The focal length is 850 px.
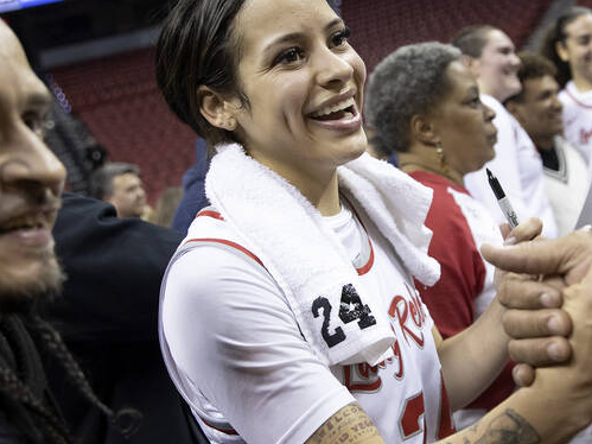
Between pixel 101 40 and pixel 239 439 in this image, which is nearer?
pixel 239 439

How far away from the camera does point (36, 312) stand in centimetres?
134

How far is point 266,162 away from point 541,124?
241cm

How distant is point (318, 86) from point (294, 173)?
160 millimetres

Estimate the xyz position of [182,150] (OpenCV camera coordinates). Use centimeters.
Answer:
(-242, -156, 1924)

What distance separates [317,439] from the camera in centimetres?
114

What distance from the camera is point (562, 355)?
41.4 inches

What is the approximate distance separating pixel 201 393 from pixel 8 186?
500 mm

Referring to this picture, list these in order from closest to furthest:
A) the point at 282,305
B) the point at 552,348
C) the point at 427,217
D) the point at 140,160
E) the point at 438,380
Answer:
the point at 552,348
the point at 282,305
the point at 438,380
the point at 427,217
the point at 140,160

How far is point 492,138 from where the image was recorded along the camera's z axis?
2.62 metres

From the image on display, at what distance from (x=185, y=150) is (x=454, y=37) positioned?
1527 centimetres

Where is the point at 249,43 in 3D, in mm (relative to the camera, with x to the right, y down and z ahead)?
(-75, -304, 1495)

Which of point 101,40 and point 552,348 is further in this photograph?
point 101,40

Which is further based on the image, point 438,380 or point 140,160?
point 140,160

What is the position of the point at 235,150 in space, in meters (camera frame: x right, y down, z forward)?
(-0.10, -0.12, 1.48)

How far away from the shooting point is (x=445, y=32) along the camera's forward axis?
1948 centimetres

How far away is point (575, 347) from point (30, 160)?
68 cm

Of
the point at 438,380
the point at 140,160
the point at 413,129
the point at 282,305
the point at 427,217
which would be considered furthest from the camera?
the point at 140,160

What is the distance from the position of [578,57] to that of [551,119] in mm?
739

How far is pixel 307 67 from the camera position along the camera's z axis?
1489 millimetres

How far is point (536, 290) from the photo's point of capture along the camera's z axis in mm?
1134

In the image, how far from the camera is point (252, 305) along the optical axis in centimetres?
120

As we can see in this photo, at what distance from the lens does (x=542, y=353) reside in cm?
108
